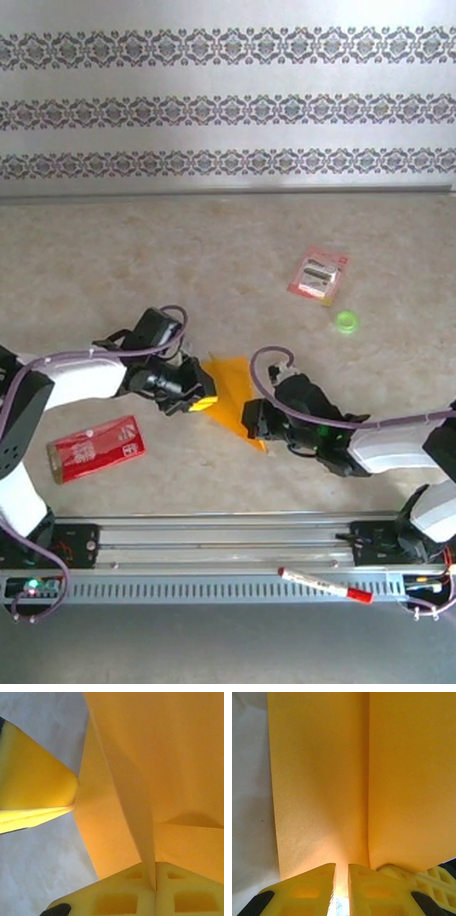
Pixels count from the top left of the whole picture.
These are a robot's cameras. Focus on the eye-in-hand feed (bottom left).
Prompt: In a straight line, how far is the sheet near <193, 746> from the fingertips?
(A) 1.5 inches
(B) 1.0 inches
(C) 2.1 inches
Response: (C)

